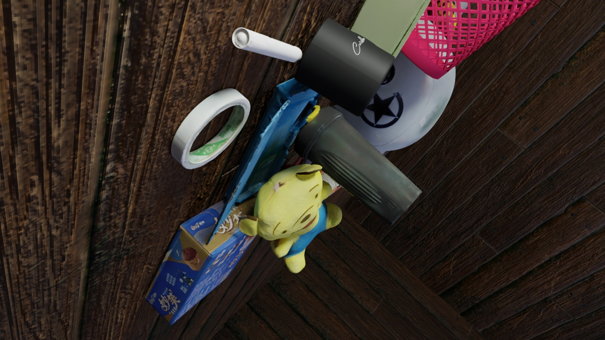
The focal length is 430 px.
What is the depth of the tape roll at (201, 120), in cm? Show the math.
Edge pixels: (177, 160), (243, 95)
Physical span across the view ≈ 9.5 cm
Apparent span = sqrt((243 - 177)^2 + (160 - 95)^2) = 93 px
Depth = focal length * physical span / apparent span = 430 * 9.5 / 93 = 43.9 cm
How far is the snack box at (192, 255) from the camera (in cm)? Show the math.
Edge pixels: (254, 197), (169, 323)
Physical span across the view ≈ 25.1 cm
Apparent span = sqrt((254 - 169)^2 + (323 - 197)^2) = 152 px
Depth = focal length * physical span / apparent span = 430 * 25.1 / 152 = 71.0 cm
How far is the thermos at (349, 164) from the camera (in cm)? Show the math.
Edge pixels: (307, 123), (402, 214)
Physical span across the view ≈ 20.4 cm
Apparent span = sqrt((402 - 307)^2 + (214 - 123)^2) = 132 px
Depth = focal length * physical span / apparent span = 430 * 20.4 / 132 = 66.5 cm
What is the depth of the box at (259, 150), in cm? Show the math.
Edge pixels: (297, 80), (209, 239)
Physical span across the view ≈ 24.6 cm
Apparent span = sqrt((297 - 209)^2 + (239 - 80)^2) = 182 px
Depth = focal length * physical span / apparent span = 430 * 24.6 / 182 = 58.1 cm
